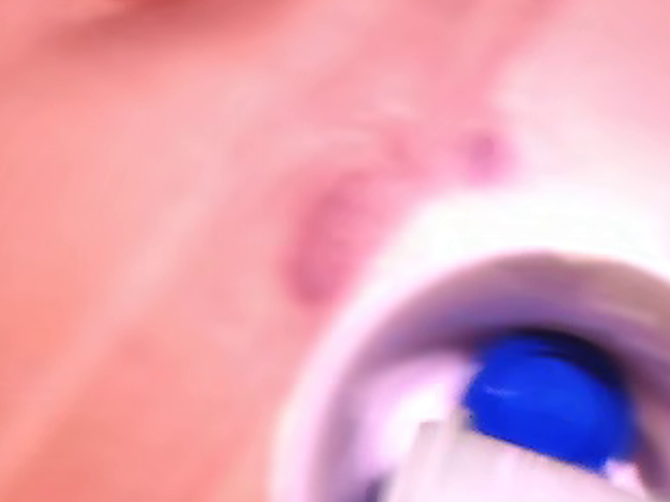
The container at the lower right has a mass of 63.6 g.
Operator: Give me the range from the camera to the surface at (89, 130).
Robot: Approximately 24.3 cm
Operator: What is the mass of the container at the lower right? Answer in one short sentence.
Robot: The container's mass is 63.6 g.
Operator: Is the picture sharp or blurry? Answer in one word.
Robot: Blurry
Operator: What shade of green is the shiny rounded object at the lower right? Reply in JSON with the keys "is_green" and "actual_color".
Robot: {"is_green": false, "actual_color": "blue"}
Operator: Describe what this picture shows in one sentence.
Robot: A blurry close-up shows a round, white, cup-like container with a shiny blue rounded object in its opening, against a pinkish-orange surface with some darker pink marks.
